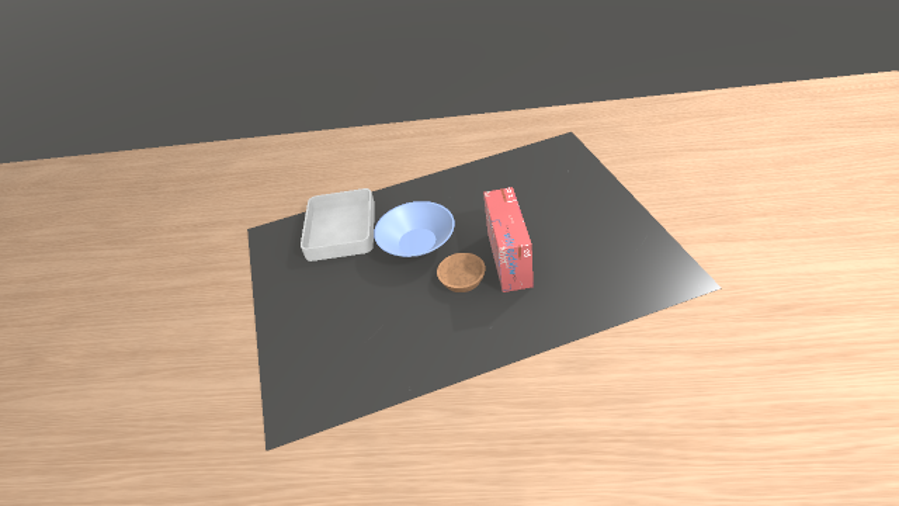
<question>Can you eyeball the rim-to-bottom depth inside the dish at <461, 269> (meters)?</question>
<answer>0.01 m</answer>
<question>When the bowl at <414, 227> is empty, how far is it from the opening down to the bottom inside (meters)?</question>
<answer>0.02 m</answer>
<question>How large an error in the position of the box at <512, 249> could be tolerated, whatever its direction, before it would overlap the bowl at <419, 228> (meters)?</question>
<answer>0.04 m</answer>
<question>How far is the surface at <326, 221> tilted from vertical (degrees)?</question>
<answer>90 degrees</answer>
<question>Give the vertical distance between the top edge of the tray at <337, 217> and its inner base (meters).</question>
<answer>0.02 m</answer>
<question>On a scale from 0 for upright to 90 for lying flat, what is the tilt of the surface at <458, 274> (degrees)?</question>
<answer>90 degrees</answer>
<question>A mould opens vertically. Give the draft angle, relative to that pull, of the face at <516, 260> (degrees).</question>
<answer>0 degrees</answer>
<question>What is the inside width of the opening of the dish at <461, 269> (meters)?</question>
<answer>0.05 m</answer>
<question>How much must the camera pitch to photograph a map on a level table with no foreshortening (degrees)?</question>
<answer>46 degrees</answer>
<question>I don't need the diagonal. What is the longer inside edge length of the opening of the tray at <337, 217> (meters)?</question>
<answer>0.10 m</answer>
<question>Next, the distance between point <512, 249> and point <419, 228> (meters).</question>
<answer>0.17 m</answer>
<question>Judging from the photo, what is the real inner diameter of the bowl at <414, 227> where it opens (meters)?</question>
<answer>0.10 m</answer>
